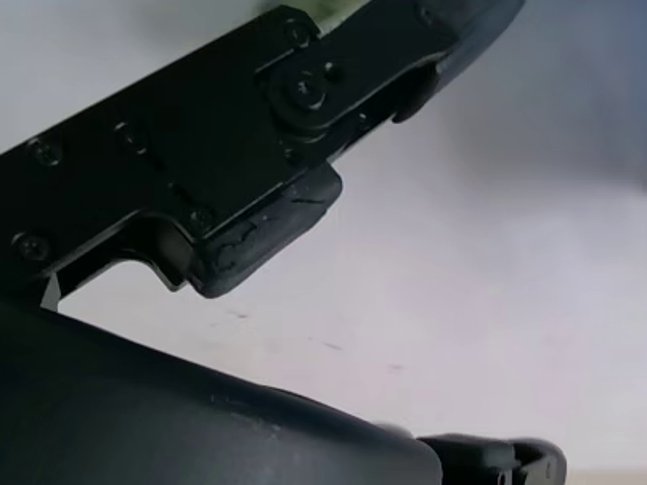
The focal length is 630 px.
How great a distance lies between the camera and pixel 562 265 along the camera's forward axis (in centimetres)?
35.5

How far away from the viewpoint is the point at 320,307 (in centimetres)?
38.2

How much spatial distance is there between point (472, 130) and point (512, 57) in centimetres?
3.9

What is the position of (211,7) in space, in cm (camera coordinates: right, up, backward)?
(-4.2, 8.9, -25.2)

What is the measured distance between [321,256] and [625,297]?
0.632ft

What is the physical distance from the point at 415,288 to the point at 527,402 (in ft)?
0.589

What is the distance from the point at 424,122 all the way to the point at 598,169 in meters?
0.092

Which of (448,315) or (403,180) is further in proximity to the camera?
(448,315)

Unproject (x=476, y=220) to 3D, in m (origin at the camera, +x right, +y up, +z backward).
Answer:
(0.081, 0.012, -0.331)

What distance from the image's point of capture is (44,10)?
25.6 centimetres

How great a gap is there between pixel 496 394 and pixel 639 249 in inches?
6.97

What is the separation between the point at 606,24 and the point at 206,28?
0.159 metres

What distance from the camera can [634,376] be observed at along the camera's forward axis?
1.461 feet

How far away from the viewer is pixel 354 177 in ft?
1.018

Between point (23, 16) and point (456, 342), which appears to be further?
point (456, 342)

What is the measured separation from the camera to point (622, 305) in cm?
38.1

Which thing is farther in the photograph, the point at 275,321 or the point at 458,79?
the point at 275,321

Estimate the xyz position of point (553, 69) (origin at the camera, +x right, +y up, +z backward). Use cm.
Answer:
(9.8, 7.4, -26.4)

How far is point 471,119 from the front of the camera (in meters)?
0.284

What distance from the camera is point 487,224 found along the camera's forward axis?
331mm

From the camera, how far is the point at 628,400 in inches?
18.56
